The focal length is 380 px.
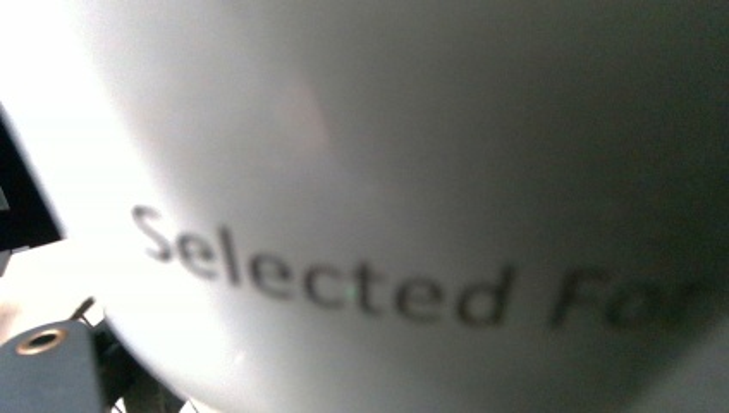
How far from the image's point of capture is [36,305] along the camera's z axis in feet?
1.126

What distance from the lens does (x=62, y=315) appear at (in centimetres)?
33.3

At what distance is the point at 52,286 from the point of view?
36.4cm
